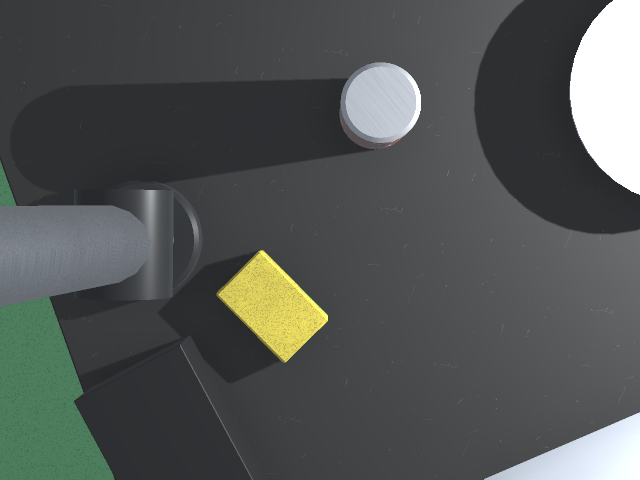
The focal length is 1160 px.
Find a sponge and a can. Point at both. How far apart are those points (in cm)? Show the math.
Sponge: at (272, 305), depth ≈ 104.5 cm
Can: at (379, 105), depth ≈ 94.4 cm
Gap across the image ≈ 19.2 cm
Depth gap = 104.5 - 94.4 = 10.1 cm
Distance = √(gap across the image² + depth gap²) = √(19.2² + 10.1²) = 21.7 cm
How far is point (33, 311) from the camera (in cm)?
177.0
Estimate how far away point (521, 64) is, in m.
1.063
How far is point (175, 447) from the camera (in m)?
1.004
